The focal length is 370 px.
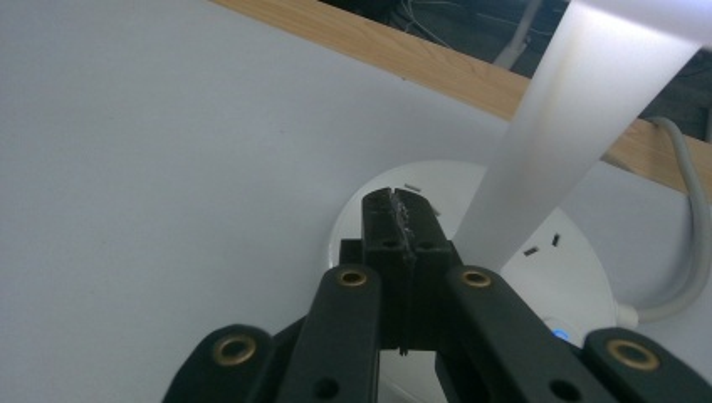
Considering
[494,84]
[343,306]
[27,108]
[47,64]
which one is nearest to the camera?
[343,306]

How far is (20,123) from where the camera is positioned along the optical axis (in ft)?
0.696

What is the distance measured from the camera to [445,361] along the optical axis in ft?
0.241

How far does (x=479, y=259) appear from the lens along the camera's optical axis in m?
0.130

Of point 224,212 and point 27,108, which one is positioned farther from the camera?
point 27,108

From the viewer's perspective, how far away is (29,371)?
13.8 cm

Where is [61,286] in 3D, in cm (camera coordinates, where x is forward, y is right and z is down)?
(15.8, -12.8, 3.7)

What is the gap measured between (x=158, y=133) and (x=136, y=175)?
0.109 feet

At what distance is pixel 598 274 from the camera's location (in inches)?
5.84

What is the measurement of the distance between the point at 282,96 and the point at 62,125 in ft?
0.429

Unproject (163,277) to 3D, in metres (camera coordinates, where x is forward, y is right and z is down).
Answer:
(0.164, -0.086, 0.035)

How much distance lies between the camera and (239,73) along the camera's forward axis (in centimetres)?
25.8

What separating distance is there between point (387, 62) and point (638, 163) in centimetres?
20.6

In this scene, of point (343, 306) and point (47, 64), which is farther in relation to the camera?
point (47, 64)

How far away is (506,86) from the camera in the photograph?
0.311m

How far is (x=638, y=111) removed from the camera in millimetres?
76

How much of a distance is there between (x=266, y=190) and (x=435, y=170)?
90mm

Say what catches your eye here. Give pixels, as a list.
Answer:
- grey cable (701,244)
- small blue light (556,329)
